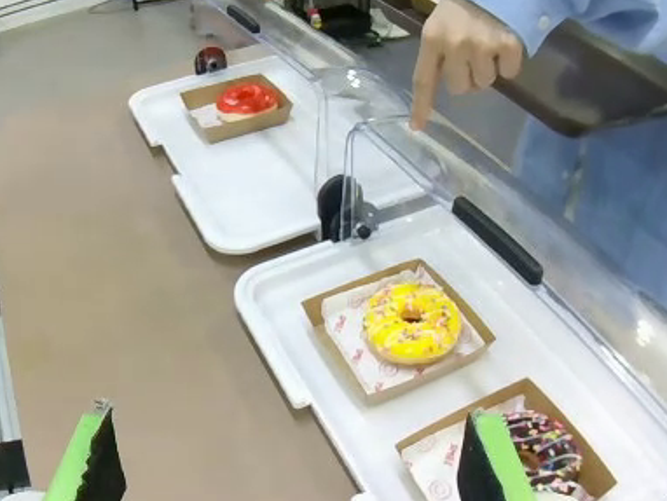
Estimate the extra distance from the camera to the spot at pixel (458, 107) compared with the spot at pixel (369, 229).
Options: 217.7cm | 109.0cm
217.7cm
Between the spot at pixel (446, 449) and the spot at pixel (369, 229), what's the distance?
Options: 35.6cm | 25.1cm
25.1cm
What distance is the spot at pixel (128, 147) from the camera at?
Options: 89.0cm | 131.2cm
89.0cm
Depth to the spot at pixel (365, 14), please.
Options: 678.9cm | 354.0cm
354.0cm
What's the depth of the spot at pixel (20, 61) in this frame?
Options: 339.1cm | 564.2cm
339.1cm
